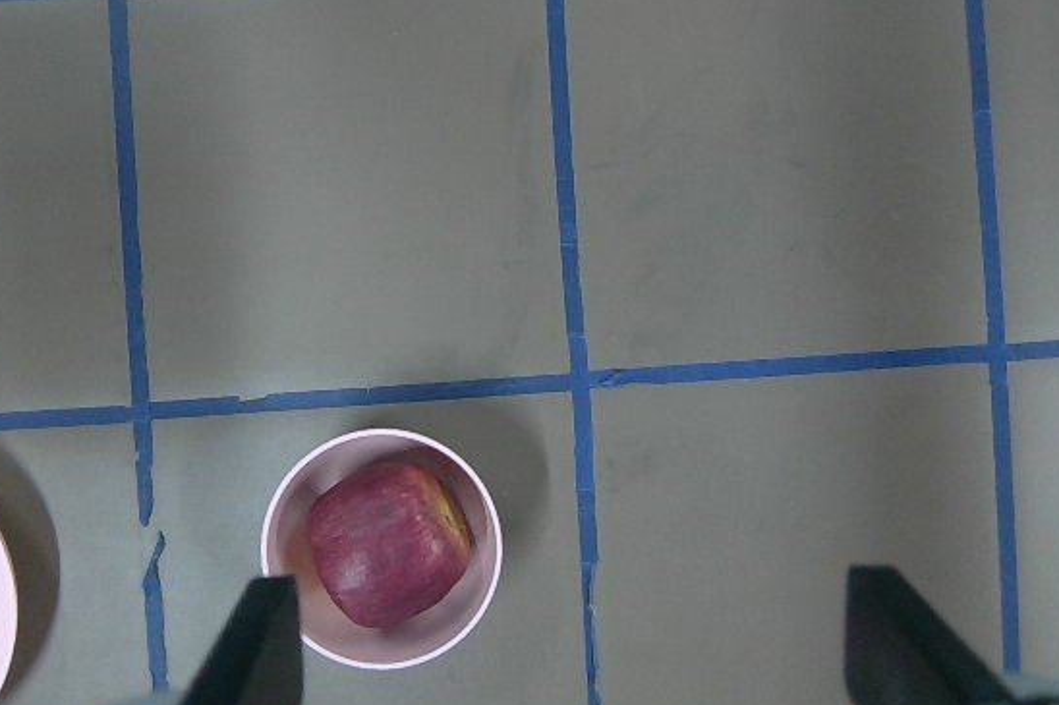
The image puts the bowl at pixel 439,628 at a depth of 467 mm.
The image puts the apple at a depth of 455 mm.
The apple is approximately 77 mm in width.
